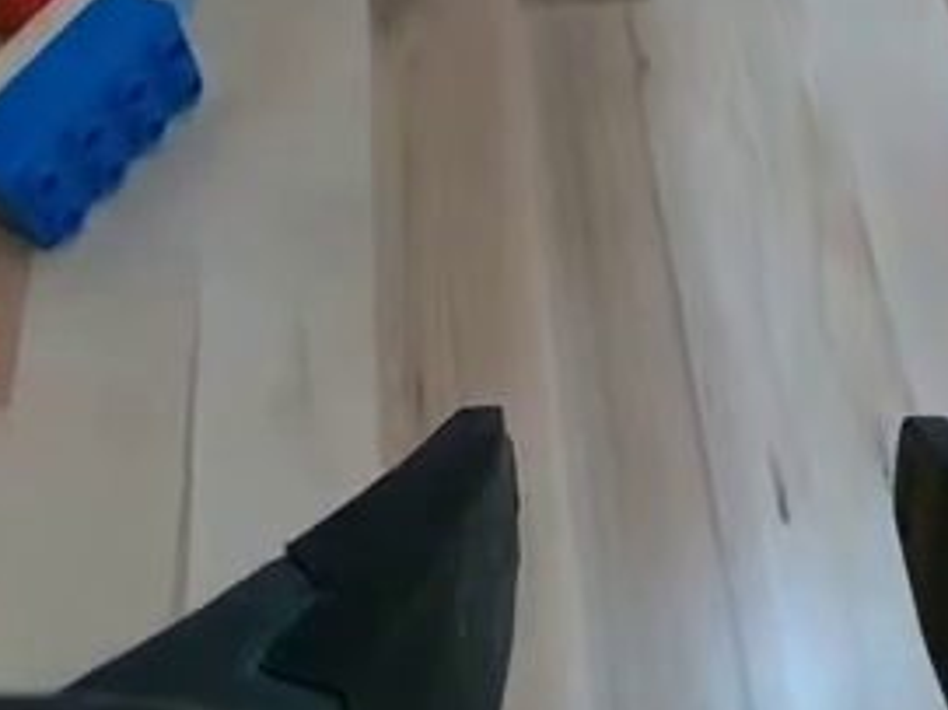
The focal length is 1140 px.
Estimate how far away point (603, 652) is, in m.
0.25
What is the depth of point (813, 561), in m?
0.27
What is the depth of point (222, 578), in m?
0.26
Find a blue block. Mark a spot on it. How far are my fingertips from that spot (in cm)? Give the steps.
Where the fingertips would meet: at (722, 456), depth ≈ 10.9 cm
Blue block: at (85, 106), depth ≈ 28.1 cm
Forward = object depth − fingertip depth = 28.1 − 10.9 = 17.2 cm
Right of the fingertips ≈ -14.1 cm
Down from the fingertips ≈ -5.7 cm
Total distance = √(forward² + right² + down²) = √(17.2² + (-14.1)² + (-5.7)²) = 23.0 cm
